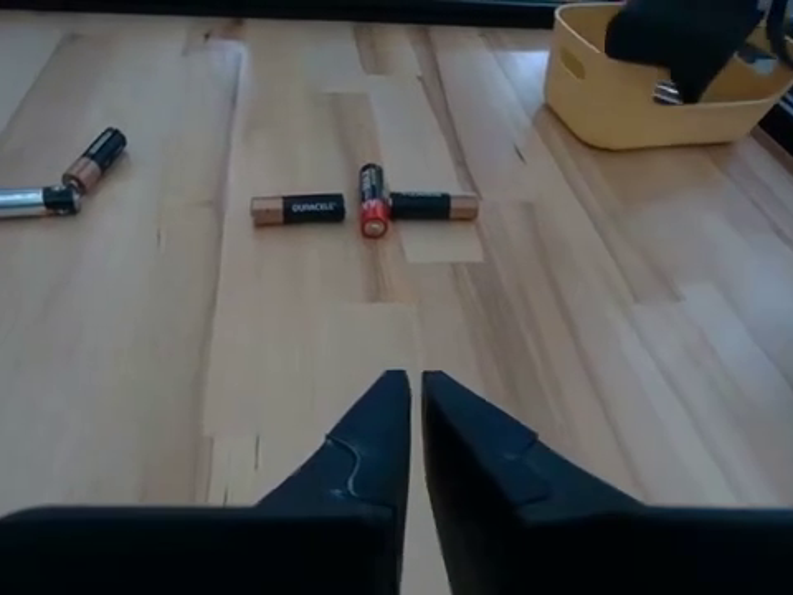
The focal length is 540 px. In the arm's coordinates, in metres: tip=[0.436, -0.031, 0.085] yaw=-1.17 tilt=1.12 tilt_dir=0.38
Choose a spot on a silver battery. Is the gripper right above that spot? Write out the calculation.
Silver battery: at (2, 204)
Where the gripper would land: (373, 553)
Gap right in the picture ~ -0.185 m
Gap up in the picture ~ 0.155 m
Picture right, in the arm's axes = (cos(yaw), sin(yaw)) = (cos(-1.17), sin(-1.17)) = (0.390, -0.921)
Picture up, in the arm's axes = (-sin(yaw), cos(yaw)) = (0.921, 0.390)
Move = gap right * picture right + gap up * picture up = -0.185 * (0.390, -0.921) + 0.155 * (0.921, 0.390) = (0.071, 0.231) m
New position = tip + move = (0.436, -0.031) + (0.071, 0.231) = (0.507, 0.200) m
Length of the move = sqrt(0.071**2 + 0.231**2) = 0.242 m
Lined up (within 0.02 m)? 0.242 >= 0.02, so no
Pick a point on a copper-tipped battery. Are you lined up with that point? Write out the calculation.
Copper-tipped battery: at (91, 166)
Where the gripper would land: (373, 553)
Gap right in the picture ~ -0.152 m
Gap up in the picture ~ 0.189 m
Picture right, in the arm's axes = (cos(yaw), sin(yaw)) = (cos(-1.17), sin(-1.17)) = (0.390, -0.921)
Picture up, in the arm's axes = (-sin(yaw), cos(yaw)) = (0.921, 0.390)
Move = gap right * picture right + gap up * picture up = -0.152 * (0.390, -0.921) + 0.189 * (0.921, 0.390) = (0.115, 0.214) m
New position = tip + move = (0.436, -0.031) + (0.115, 0.214) = (0.551, 0.183) m
Length of the move = sqrt(0.115**2 + 0.214**2) = 0.243 m
Lined up (within 0.02 m)? 0.243 >= 0.02, so no
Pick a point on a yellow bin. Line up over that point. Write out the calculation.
Yellow bin: at (597, 88)
Where the gripper would land: (373, 553)
Gap right in the picture ~ 0.140 m
Gap up in the picture ~ 0.266 m
Picture right, in the arm's axes = (cos(yaw), sin(yaw)) = (cos(-1.17), sin(-1.17)) = (0.390, -0.921)
Picture up, in the arm's axes = (-sin(yaw), cos(yaw)) = (0.921, 0.390)
Move = gap right * picture right + gap up * picture up = 0.140 * (0.390, -0.921) + 0.266 * (0.921, 0.390) = (0.300, -0.025) m
New position = tip + move = (0.436, -0.031) + (0.300, -0.025) = (0.736, -0.056) m
Length of the move = sqrt(0.300**2 + (-0.025)**2) = 0.301 m
Lined up to begin with (within 0.02 m)? 0.301 >= 0.02, so no
